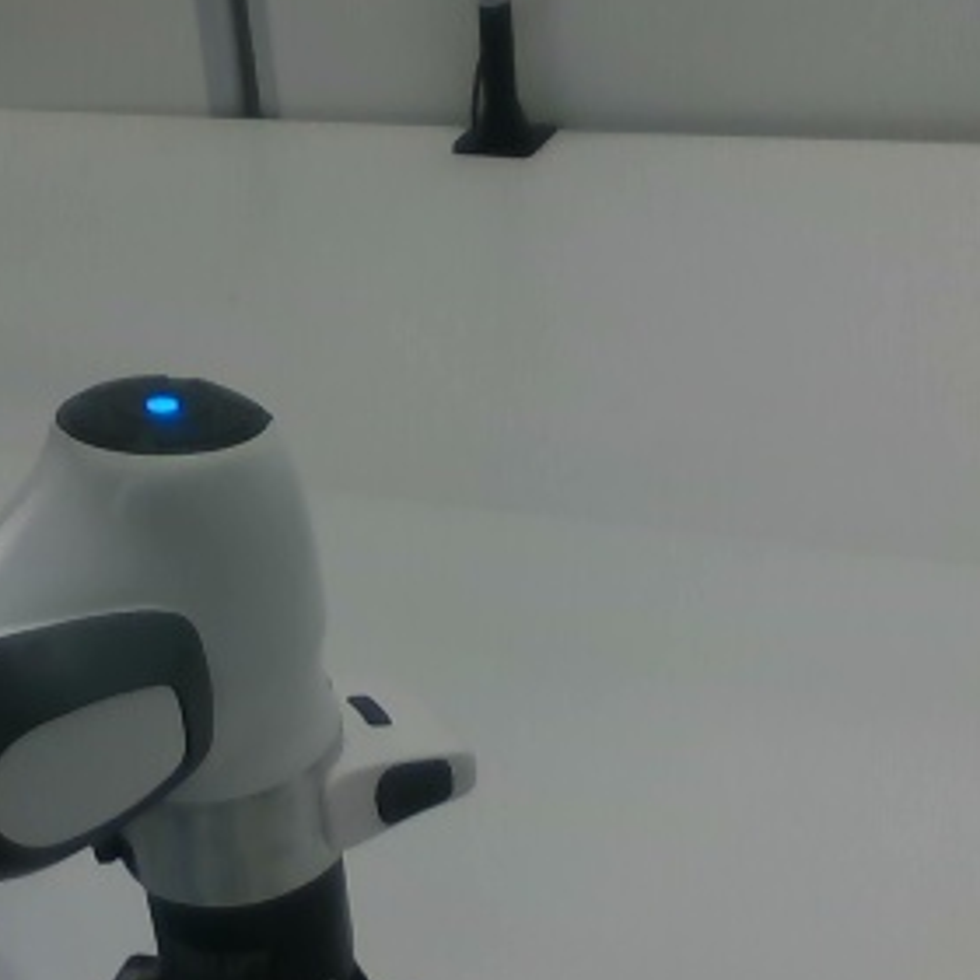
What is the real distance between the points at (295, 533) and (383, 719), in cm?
10.7
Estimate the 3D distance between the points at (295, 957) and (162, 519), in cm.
19.3
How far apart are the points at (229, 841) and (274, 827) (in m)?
0.016
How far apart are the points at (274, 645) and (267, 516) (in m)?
0.045
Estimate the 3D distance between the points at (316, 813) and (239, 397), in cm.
14.9
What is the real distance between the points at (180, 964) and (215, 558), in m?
0.181
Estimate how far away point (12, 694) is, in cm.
63.2
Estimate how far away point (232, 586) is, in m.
0.672
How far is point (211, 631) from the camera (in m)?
0.676
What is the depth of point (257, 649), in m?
0.686
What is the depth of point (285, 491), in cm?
67.9
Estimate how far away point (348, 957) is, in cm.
78.6
